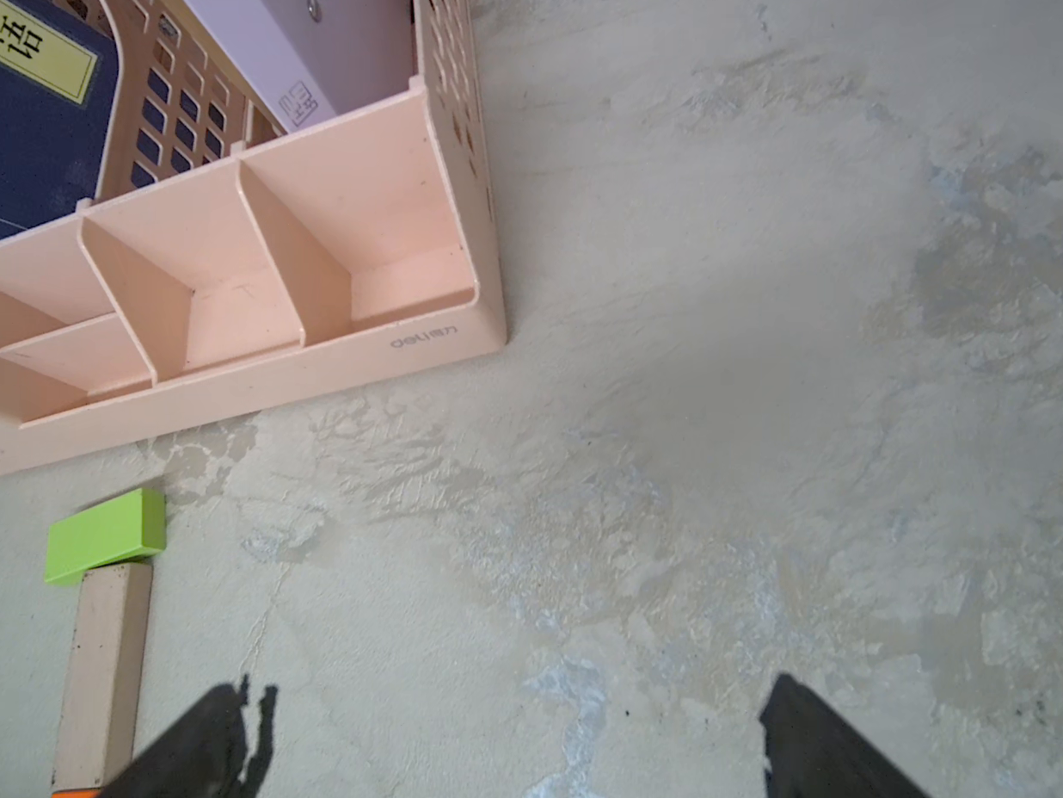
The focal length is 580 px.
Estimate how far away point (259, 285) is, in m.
0.30
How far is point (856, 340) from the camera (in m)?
0.24
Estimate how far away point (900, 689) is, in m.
0.20
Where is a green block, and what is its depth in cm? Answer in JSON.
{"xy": [109, 533], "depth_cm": 29.5}
